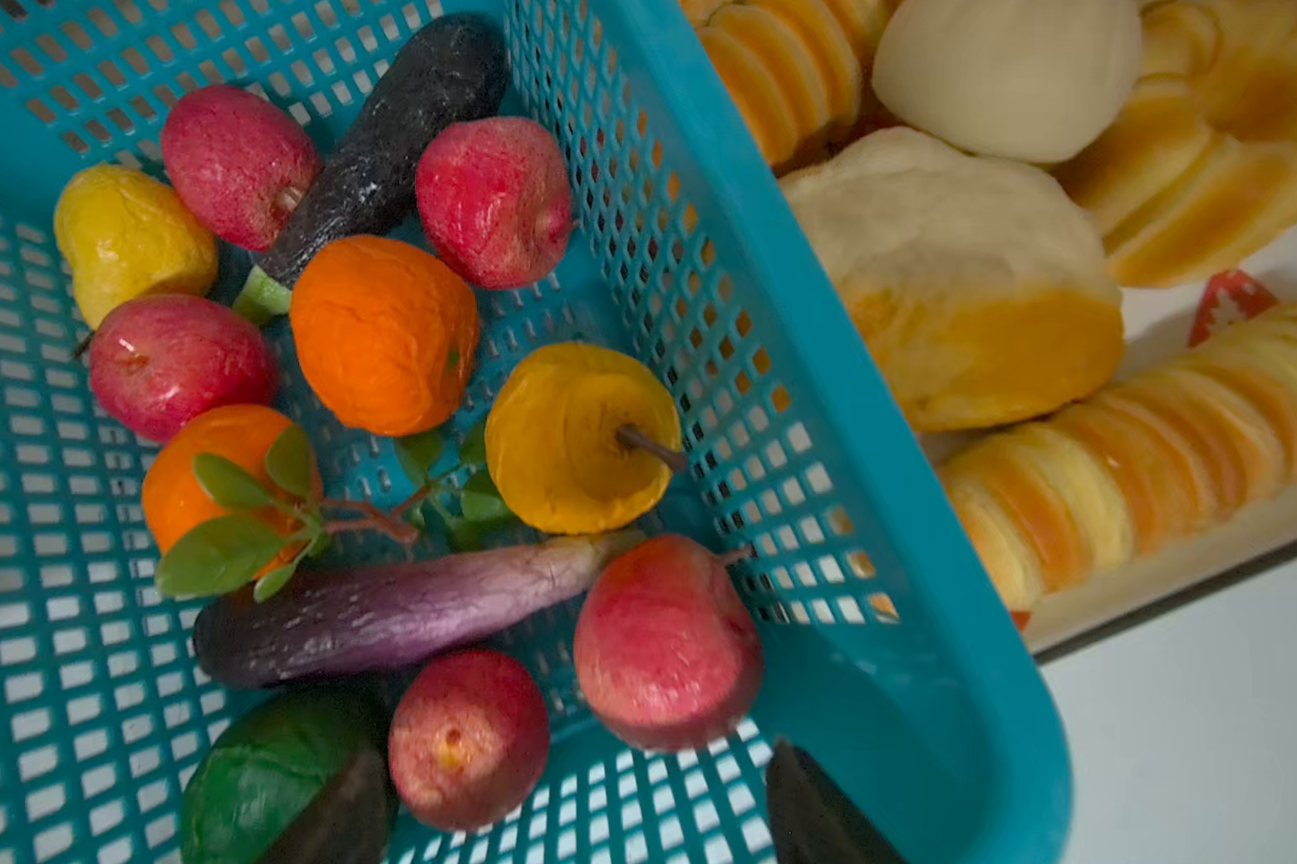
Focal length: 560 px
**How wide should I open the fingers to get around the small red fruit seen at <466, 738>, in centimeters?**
I'd put it at 5.2 centimeters.

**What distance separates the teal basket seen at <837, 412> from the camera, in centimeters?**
Maybe 12.5 centimeters.

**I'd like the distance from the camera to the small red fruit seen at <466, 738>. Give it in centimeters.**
Approximately 17.3 centimeters.

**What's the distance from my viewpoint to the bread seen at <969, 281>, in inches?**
6.4 inches from the camera.

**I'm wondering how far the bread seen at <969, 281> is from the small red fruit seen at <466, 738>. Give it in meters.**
roughly 0.198 meters

